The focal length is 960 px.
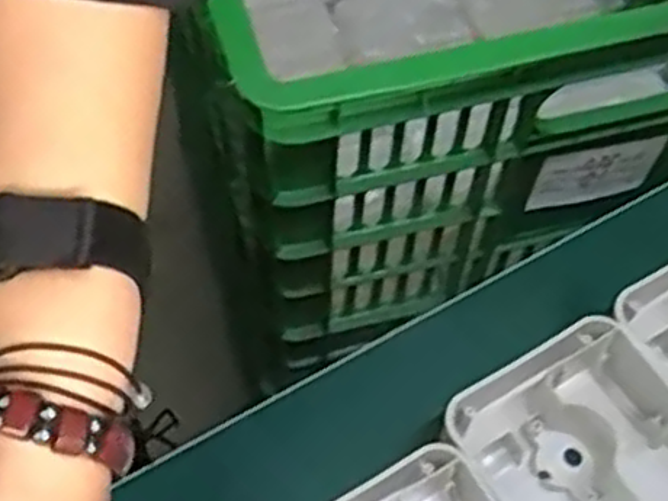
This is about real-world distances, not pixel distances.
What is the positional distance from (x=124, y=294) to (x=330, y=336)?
43.5cm

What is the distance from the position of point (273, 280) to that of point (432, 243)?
4.43 inches

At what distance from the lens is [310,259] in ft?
2.02

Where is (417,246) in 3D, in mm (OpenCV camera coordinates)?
(58, -3, 660)

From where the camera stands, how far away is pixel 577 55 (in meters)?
0.50

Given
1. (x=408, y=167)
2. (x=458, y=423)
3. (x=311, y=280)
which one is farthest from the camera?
(x=311, y=280)

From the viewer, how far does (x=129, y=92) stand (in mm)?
306

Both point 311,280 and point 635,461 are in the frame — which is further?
point 311,280

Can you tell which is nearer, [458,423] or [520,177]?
[458,423]

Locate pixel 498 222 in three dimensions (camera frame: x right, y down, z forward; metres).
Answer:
(0.113, -0.019, 0.652)

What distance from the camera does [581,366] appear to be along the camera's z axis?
1.525 ft

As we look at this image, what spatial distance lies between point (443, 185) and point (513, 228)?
0.09 metres

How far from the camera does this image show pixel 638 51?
518 millimetres

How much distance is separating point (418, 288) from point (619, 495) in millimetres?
318

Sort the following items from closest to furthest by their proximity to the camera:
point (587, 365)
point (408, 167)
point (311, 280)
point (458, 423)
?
point (458, 423), point (587, 365), point (408, 167), point (311, 280)

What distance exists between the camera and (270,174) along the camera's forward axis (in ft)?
1.73

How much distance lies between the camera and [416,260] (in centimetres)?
66.8

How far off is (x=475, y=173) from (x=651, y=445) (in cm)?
21.0

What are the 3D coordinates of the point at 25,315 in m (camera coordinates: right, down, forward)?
(-0.090, 0.019, 0.280)

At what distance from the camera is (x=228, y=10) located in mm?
489

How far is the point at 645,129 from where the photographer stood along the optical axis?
59.5 cm

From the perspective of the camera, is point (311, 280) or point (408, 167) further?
point (311, 280)

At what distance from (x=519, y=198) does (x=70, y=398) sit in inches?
16.78
